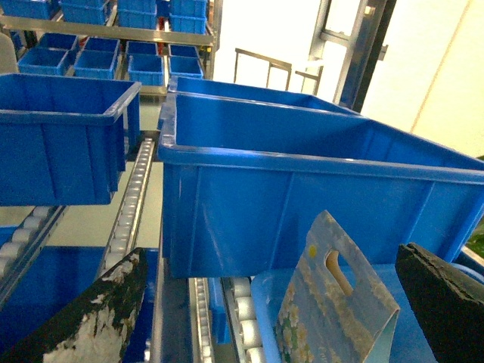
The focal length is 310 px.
[request] The flower gift bag seen at (x=331, y=321) never gets reached by a sideways scan starting at the image centre if the scan goes which way, left or right?
(a) left
(b) right
[reply] (a)
[request] After exchanging the two side halves of this picture, would the right half contain the flower gift bag seen at (x=331, y=321)?
(a) yes
(b) no
[reply] (b)
